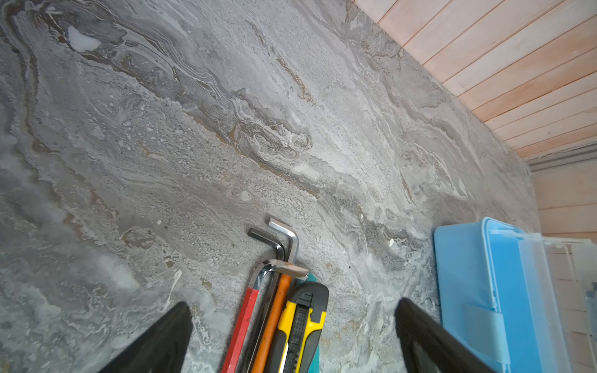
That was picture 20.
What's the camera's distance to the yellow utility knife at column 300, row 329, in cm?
18.8 centimeters
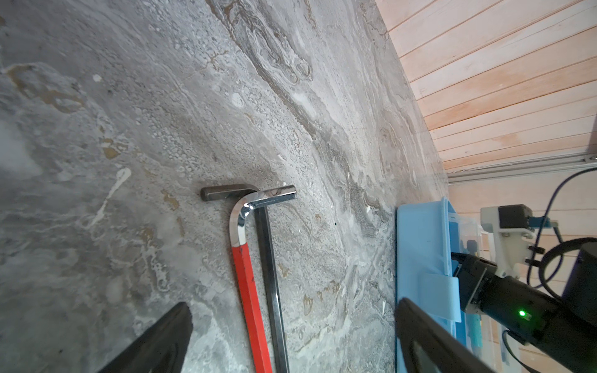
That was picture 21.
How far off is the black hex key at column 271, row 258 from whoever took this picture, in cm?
15.5 centimeters
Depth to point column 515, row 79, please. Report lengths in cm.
50.0 centimeters
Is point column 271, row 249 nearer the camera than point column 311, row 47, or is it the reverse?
point column 271, row 249
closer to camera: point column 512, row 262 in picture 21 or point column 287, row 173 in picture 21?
point column 287, row 173 in picture 21
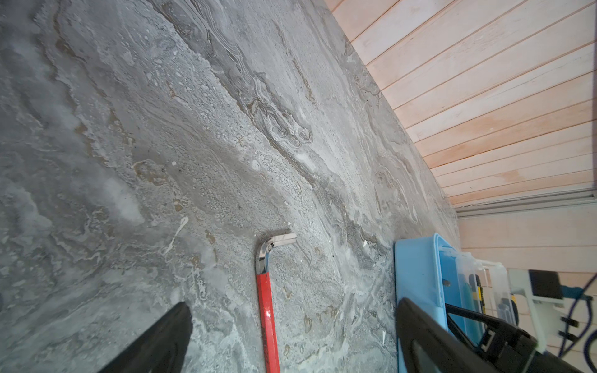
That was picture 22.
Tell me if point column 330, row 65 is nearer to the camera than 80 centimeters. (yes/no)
yes
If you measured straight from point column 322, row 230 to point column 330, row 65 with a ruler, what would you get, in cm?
27.7 centimeters
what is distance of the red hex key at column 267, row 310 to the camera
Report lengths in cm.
19.1 centimeters
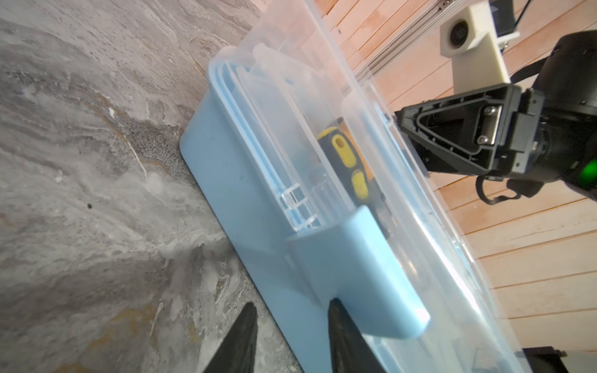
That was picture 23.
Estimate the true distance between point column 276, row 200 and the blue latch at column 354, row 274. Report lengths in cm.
5.4 centimeters
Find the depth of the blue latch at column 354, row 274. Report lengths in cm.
8.1 centimeters
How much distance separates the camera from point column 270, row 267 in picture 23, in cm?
14.5 centimeters
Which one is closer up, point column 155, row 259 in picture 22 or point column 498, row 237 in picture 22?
point column 155, row 259 in picture 22
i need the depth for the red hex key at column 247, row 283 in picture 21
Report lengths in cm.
13.6 centimeters
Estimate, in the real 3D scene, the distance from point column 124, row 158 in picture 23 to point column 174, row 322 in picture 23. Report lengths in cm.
10.1 centimeters
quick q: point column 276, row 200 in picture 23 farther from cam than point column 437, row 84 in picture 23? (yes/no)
no
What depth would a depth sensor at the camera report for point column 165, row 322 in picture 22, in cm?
7.9 centimeters
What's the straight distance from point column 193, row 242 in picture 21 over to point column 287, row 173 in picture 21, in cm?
9.3 centimeters
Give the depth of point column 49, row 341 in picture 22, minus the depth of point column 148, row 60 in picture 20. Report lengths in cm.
-8.6 centimeters
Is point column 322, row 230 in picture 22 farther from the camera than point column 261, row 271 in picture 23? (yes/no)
yes
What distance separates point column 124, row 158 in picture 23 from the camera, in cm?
13.6 centimeters
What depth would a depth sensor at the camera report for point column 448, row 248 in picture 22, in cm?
39.3 centimeters
